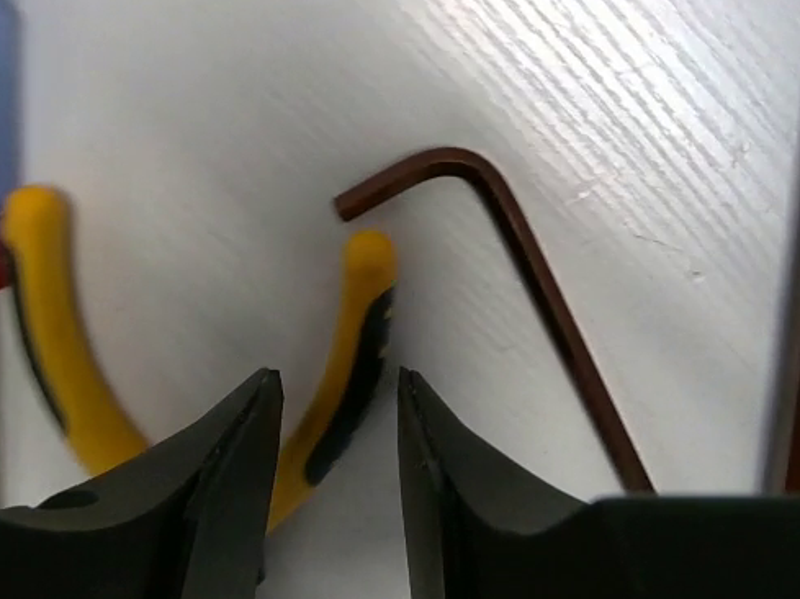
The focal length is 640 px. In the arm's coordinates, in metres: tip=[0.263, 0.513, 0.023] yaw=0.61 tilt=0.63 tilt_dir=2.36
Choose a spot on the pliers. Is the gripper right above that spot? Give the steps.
Pliers: at (105, 437)
Where the gripper would land: (338, 387)
Error right in the image ≈ -0.056 m
Error up in the image ≈ -0.013 m
Image right, in the arm's axes = (cos(yaw), sin(yaw)) = (cos(0.61), sin(0.61)) = (0.820, 0.573)
Image up, in the arm's axes = (-sin(yaw), cos(yaw)) = (-0.573, 0.820)
Move = error right × image right + error up × image up = -0.056 × (0.820, 0.573) + (-0.013) × (-0.573, 0.820) = (-0.038, -0.043) m
Target = tip + move = (0.263, 0.513) + (-0.038, -0.043) = (0.225, 0.470) m
Length of the move = √((-0.038)² + (-0.043)²) = 0.057 m
Lined up (within 0.02 m)? 0.057 ≥ 0.02, so no
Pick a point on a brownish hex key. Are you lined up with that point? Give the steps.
Brownish hex key: at (442, 162)
Where the gripper would land: (338, 387)
Error right in the image ≈ 0.023 m
Error up in the image ≈ 0.051 m
Image right, in the arm's axes = (cos(yaw), sin(yaw)) = (cos(0.61), sin(0.61)) = (0.820, 0.573)
Image up, in the arm's axes = (-sin(yaw), cos(yaw)) = (-0.573, 0.820)
Move = error right × image right + error up × image up = 0.023 × (0.820, 0.573) + 0.051 × (-0.573, 0.820) = (-0.010, 0.055) m
Target = tip + move = (0.263, 0.513) + (-0.010, 0.055) = (0.253, 0.568) m
Length of the move = √((-0.010)² + 0.055²) = 0.056 m
Lined up (within 0.02 m)? 0.056 ≥ 0.02, so no
